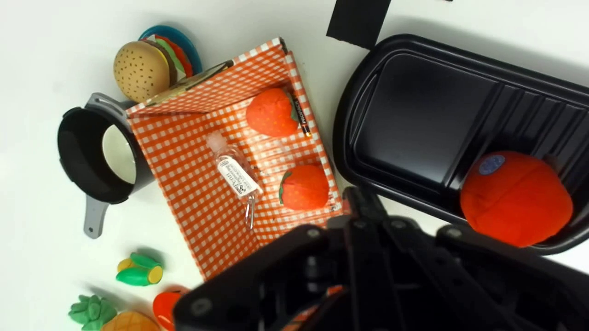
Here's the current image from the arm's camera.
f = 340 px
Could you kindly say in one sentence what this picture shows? A dark gripper hangs over a white surface with a checked box holding two red strawberry-like items and a small clear bottle, surrounded by a black tray with a red object in it, a small dark pot, a toy burger and other toy food.
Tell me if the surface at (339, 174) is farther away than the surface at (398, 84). yes
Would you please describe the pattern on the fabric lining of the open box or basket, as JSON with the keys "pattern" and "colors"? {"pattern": "checked", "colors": ["orange", "white"]}
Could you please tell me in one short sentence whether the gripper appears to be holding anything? The gripper covers the bottom of the view, and nothing can be clearly seen in its grasp.
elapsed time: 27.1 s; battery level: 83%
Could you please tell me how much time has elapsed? The elapsed time is 27.1 s.
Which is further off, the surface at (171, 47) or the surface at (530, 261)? Ranking the surface at (171, 47) and the surface at (530, 261) by depth, the farther comes out as the surface at (171, 47).
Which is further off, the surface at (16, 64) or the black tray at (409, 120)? Of the surface at (16, 64) and the black tray at (409, 120), the more remote from the camera is the surface at (16, 64).
